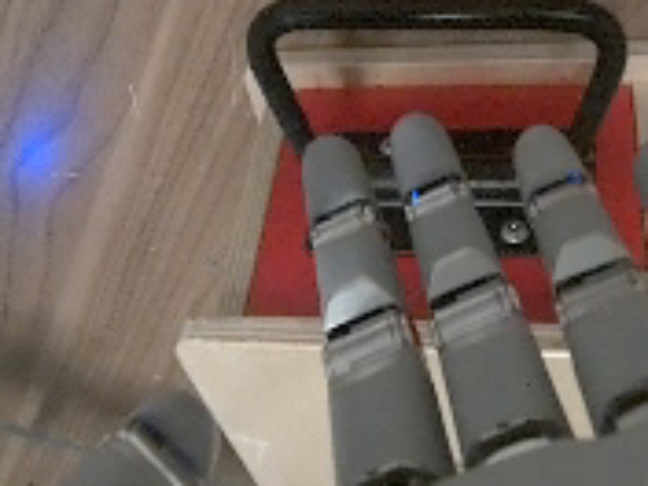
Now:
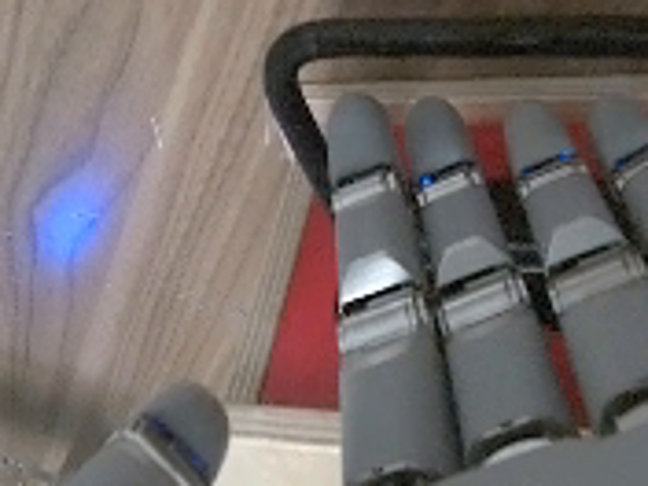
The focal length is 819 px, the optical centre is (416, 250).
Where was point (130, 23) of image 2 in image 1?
[111, 2]
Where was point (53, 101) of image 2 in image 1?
[38, 71]
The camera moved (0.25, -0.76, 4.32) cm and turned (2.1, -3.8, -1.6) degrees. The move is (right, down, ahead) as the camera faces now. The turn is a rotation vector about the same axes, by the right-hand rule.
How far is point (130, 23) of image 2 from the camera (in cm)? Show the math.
Match in image 1: (111, 2)
Lens distortion: small, but non-square pixels can throw off triangulation
Estimated depth ~ 24.1 cm
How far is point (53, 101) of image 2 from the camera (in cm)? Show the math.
Match in image 1: (38, 71)
Lens distortion: small, but non-square pixels can throw off triangulation
Estimated depth ~ 27.0 cm
